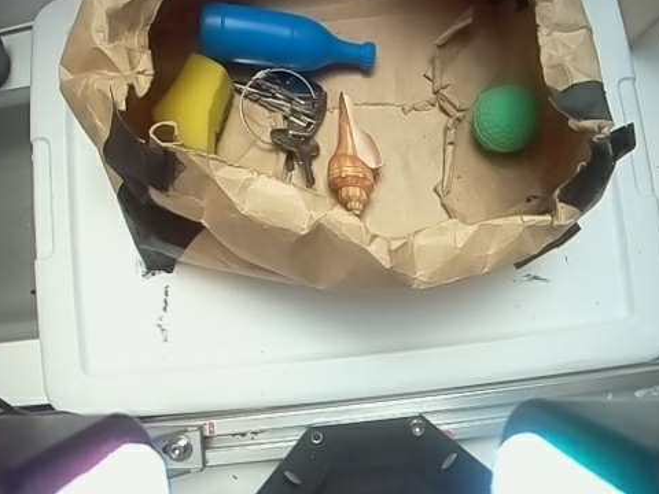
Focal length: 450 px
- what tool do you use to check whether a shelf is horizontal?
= a spirit level
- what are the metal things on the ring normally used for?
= opening locks
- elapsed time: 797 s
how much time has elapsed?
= 797 seconds
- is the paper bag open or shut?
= open
- What's the camera depth reading for the spot at x=456, y=419, in inches? Digits only.
= 10.8
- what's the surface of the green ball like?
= it's covered in small dimples, like a golf ball.
- Estimate how far the sponge @ x=191, y=100 lies from the spot at x=456, y=419 in the physical scene. Answer in inches. Digits only.
= 10.0
